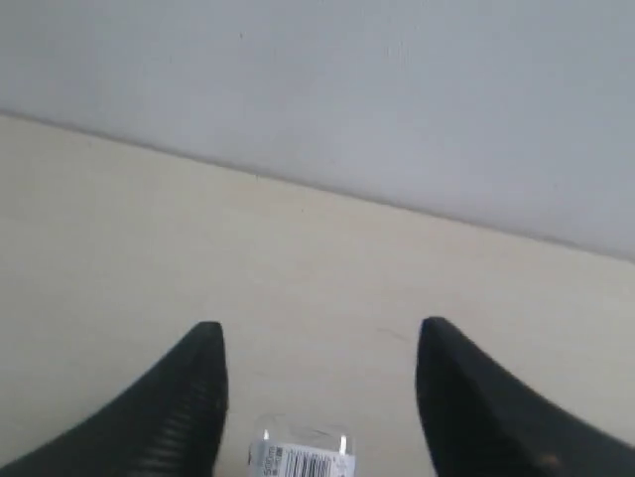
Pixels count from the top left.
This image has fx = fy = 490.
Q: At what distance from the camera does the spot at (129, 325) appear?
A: roughly 443 mm
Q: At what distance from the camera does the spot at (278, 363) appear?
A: roughly 437 mm
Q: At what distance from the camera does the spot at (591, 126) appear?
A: roughly 388 mm
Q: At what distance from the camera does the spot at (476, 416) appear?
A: roughly 82 mm
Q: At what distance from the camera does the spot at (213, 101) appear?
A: roughly 464 mm
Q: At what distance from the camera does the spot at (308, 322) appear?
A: roughly 459 mm
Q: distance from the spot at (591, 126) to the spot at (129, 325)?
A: roughly 423 mm
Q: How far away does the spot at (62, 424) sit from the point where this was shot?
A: roughly 395 mm
